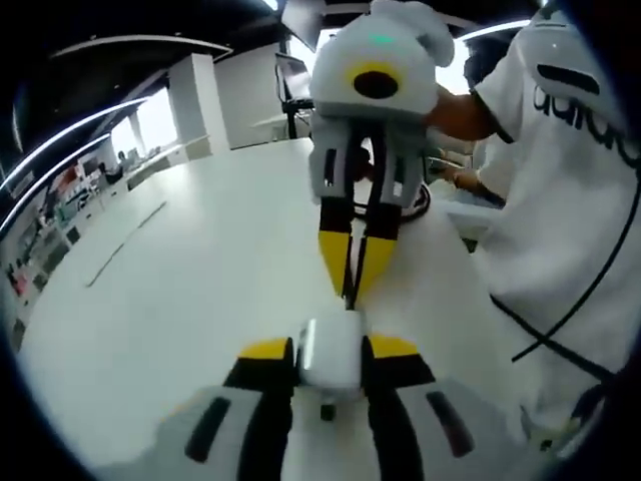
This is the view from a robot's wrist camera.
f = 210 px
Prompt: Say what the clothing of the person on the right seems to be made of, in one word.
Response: Fabric

Prompt: Give the depth of the surface at 214,103 relative to the camera. Give it in centimetres. Roughly is fine. Don't use digits.
Response: three hundred forty-four centimetres

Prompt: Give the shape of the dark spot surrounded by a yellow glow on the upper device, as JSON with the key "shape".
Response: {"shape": "oval"}

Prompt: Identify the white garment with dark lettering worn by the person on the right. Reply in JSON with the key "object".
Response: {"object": "T-shirt"}

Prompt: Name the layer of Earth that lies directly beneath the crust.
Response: The mantle

